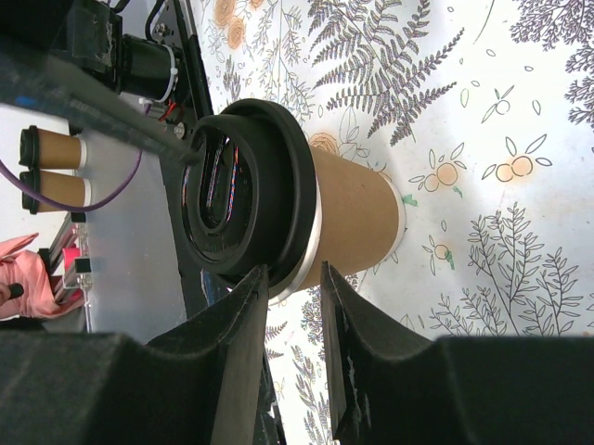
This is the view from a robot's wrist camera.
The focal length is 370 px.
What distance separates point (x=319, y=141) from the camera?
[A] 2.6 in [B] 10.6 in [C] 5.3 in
B
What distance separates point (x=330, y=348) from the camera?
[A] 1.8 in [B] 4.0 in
B
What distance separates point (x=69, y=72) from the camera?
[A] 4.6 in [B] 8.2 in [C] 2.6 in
A
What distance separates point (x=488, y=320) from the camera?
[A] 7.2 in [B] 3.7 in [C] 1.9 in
A
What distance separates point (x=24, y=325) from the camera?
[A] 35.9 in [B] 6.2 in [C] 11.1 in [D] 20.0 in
A
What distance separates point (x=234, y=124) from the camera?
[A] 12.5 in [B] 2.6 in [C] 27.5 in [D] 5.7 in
D
